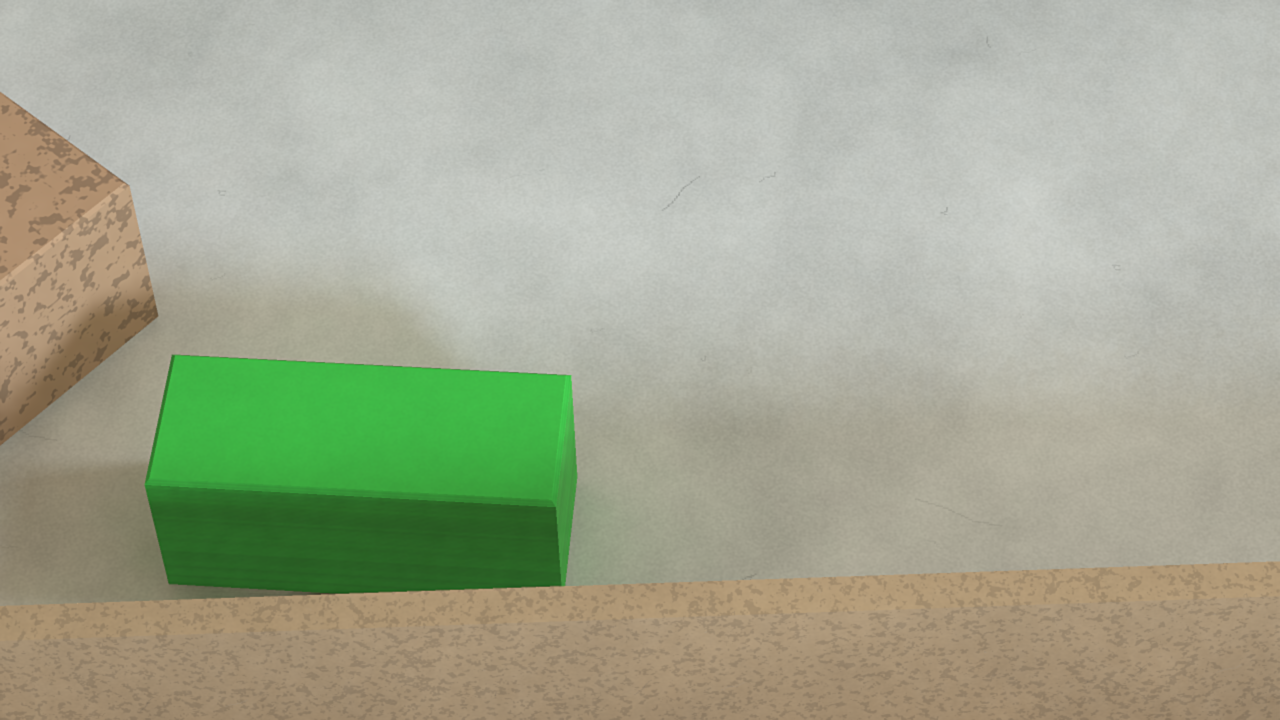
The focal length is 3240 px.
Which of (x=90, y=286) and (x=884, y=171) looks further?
(x=884, y=171)

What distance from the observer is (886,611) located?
0.590 meters

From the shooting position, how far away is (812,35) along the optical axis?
778mm

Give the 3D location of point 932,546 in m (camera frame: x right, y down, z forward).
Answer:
(0.062, 0.040, 0.688)

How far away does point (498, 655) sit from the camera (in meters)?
0.598

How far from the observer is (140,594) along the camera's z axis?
685mm

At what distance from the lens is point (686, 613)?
1.935 ft

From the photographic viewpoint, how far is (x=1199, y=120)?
2.492 feet

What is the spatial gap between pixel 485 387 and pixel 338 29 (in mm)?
149

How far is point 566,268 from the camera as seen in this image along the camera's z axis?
736 mm

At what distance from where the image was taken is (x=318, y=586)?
2.233ft

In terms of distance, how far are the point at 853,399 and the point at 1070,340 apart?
5.1cm

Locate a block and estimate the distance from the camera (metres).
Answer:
[361, 476], 0.655 metres

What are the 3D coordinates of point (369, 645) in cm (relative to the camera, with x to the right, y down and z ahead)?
(-5.0, 5.2, 59.4)

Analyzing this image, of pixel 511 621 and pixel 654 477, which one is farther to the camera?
pixel 654 477

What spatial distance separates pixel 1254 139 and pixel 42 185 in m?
0.278

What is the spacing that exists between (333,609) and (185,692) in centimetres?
3.6
